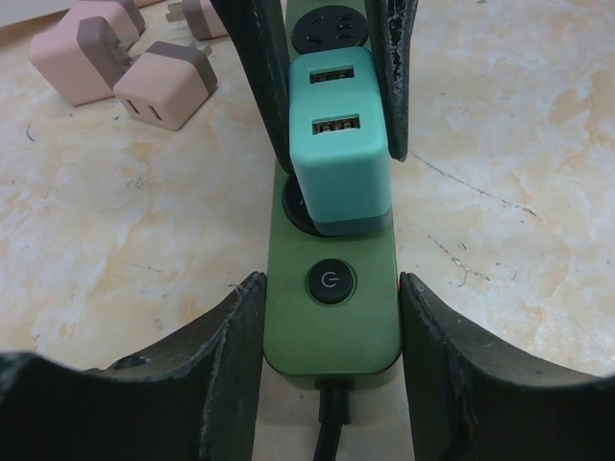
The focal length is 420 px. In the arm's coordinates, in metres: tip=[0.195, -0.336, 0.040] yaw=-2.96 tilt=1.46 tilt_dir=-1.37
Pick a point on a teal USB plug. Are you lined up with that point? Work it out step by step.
Teal USB plug: at (339, 143)
Going straight down, the gripper lands at: (333, 284)
Error right in the image ≈ 0.012 m
Error up in the image ≈ 0.010 m
Image right, in the arm's axes = (cos(yaw), sin(yaw)) = (cos(-2.96), sin(-2.96)) = (-0.984, -0.181)
Image up, in the arm's axes = (-sin(yaw), cos(yaw)) = (0.181, -0.984)
Move = error right × image right + error up × image up = 0.012 × (-0.984, -0.181) + 0.010 × (0.181, -0.984) = (-0.010, -0.012) m
Goal = tip + move = (0.195, -0.336) + (-0.010, -0.012) = (0.185, -0.348) m
Length of the move = √((-0.010)² + (-0.012)²) = 0.016 m
Lined up (within 0.02 m)? 0.016 < 0.02, so yes
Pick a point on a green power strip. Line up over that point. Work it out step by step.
Green power strip: at (333, 335)
Going straight down, the gripper lands at: (333, 284)
Error right in the image ≈ 0.002 m
Error up in the image ≈ -0.022 m
Image right, in the arm's axes = (cos(yaw), sin(yaw)) = (cos(-2.96), sin(-2.96)) = (-0.984, -0.181)
Image up, in the arm's axes = (-sin(yaw), cos(yaw)) = (0.181, -0.984)
Move = error right × image right + error up × image up = 0.002 × (-0.984, -0.181) + (-0.022) × (0.181, -0.984) = (-0.006, 0.021) m
Goal = tip + move = (0.195, -0.336) + (-0.006, 0.021) = (0.189, -0.315) m
Length of the move = √((-0.006)² + 0.021²) = 0.022 m
Already lined up (within 0.02 m)? 0.022 ≥ 0.02, so no
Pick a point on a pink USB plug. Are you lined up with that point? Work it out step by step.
Pink USB plug: at (166, 85)
Going straight down, the gripper lands at: (333, 284)
Error right in the image ≈ -0.093 m
Error up in the image ≈ 0.128 m
Image right, in the arm's axes = (cos(yaw), sin(yaw)) = (cos(-2.96), sin(-2.96)) = (-0.984, -0.181)
Image up, in the arm's axes = (-sin(yaw), cos(yaw)) = (0.181, -0.984)
Move = error right × image right + error up × image up = -0.093 × (-0.984, -0.181) + 0.128 × (0.181, -0.984) = (0.115, -0.109) m
Goal = tip + move = (0.195, -0.336) + (0.115, -0.109) = (0.310, -0.445) m
Length of the move = √(0.115² + (-0.109)²) = 0.158 m
Lined up (within 0.02 m)? 0.158 ≥ 0.02, so no
